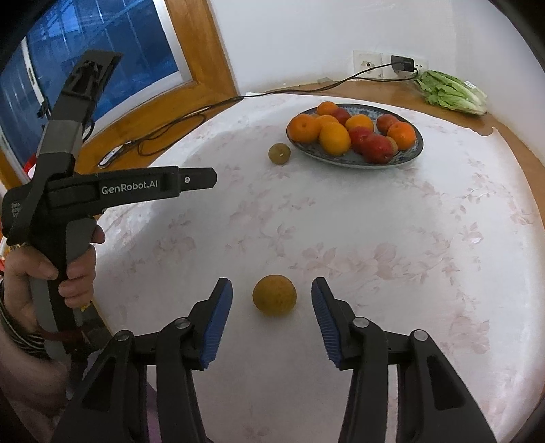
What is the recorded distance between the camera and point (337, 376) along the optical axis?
100 millimetres

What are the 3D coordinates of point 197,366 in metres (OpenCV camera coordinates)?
(-0.028, 0.050, 0.060)

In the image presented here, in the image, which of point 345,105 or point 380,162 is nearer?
point 380,162

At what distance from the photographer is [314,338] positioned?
0.12 meters

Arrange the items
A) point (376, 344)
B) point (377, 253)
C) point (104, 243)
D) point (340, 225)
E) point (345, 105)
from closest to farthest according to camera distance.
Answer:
point (376, 344)
point (377, 253)
point (340, 225)
point (104, 243)
point (345, 105)

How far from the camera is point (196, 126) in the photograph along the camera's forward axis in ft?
1.34

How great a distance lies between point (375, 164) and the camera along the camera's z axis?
0.593 feet

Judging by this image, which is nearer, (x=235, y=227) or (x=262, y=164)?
(x=235, y=227)

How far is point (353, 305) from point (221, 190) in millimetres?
176

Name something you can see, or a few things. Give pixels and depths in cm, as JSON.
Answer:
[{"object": "dull orange fruit", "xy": [274, 294], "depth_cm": 12.1}, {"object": "small yellow-green fruit", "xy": [278, 153], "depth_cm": 22.1}, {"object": "blue patterned plate", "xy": [413, 151], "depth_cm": 18.7}]

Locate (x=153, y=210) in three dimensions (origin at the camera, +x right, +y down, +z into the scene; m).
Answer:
(-0.151, -0.024, 0.232)

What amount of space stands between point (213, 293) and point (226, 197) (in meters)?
0.14

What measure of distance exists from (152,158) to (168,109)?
22.0 centimetres

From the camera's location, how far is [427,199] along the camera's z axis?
0.534ft

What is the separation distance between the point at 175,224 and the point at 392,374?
234mm

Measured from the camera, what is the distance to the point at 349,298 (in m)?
0.13

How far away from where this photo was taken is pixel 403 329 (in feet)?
0.35

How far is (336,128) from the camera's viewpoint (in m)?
0.20
